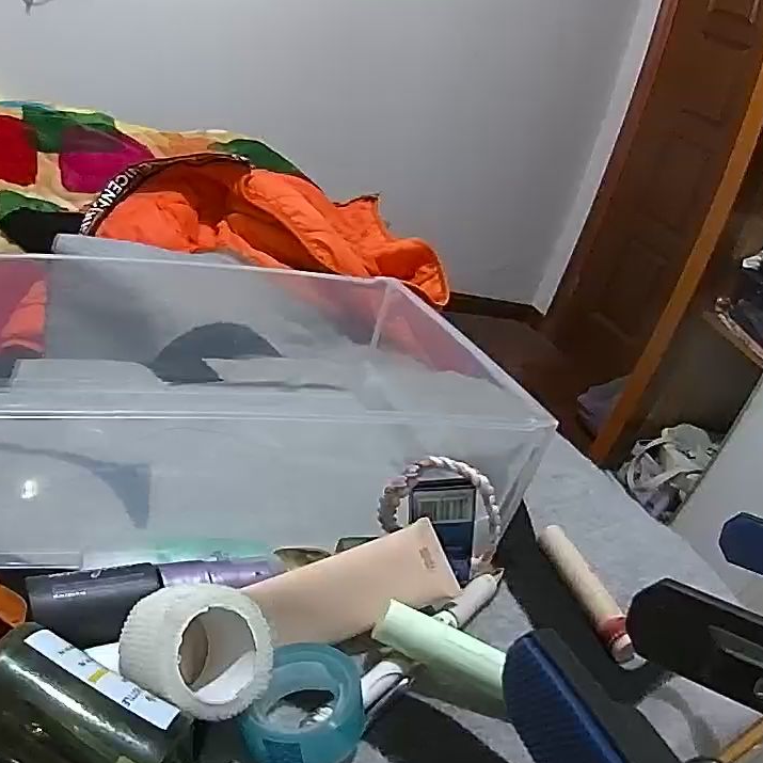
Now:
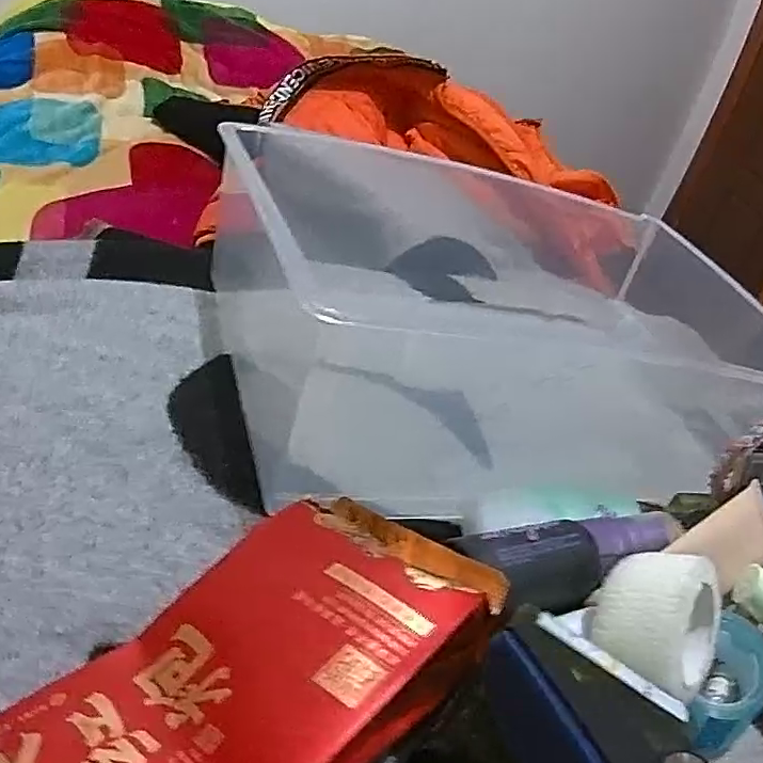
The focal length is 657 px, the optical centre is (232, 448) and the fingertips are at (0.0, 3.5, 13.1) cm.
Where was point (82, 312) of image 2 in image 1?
out of view
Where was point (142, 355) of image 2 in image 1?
out of view
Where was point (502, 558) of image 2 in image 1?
[56, 592]
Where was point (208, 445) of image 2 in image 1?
out of view
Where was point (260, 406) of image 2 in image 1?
out of view
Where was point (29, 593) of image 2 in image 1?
out of view
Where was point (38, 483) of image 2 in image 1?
out of view
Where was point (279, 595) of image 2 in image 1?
out of view
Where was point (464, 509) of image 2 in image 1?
[81, 558]
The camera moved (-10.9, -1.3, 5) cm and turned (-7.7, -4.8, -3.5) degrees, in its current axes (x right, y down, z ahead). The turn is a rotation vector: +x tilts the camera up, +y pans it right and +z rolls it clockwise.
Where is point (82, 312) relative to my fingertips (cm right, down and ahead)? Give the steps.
In image 1: out of view, so can't triangulate
Depth ≈ 24.9 cm
Right of the camera ≈ -5.9 cm
Down from the camera ≈ -5.4 cm
From the fingertips = (right, down, depth) − fingertips = (-5.9, -5.4, 24.9) − (0.0, 3.5, 13.1) = (-5.9, -8.9, 11.8) cm
Would closing now pinch that exact spot? no
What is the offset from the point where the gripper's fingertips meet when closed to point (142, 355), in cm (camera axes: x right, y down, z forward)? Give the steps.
In image 1: out of view, so can't triangulate
Depth ≈ 23.7 cm
Right of the camera = (x − centre x) × depth ÷ focal length = (142 − 232) × 23.7 ÷ 657 = -3.2 cm
Down from the camera = (y − centre y) × depth ÷ focal length = (355 − 448) × 23.7 ÷ 657 = -3.4 cm
From the fingertips = (right, down, depth) − fingertips = (-3.2, -3.4, 23.7) − (0.0, 3.5, 13.1) = (-3.2, -6.9, 10.6) cm
Would closing now pinch that exact spot? no
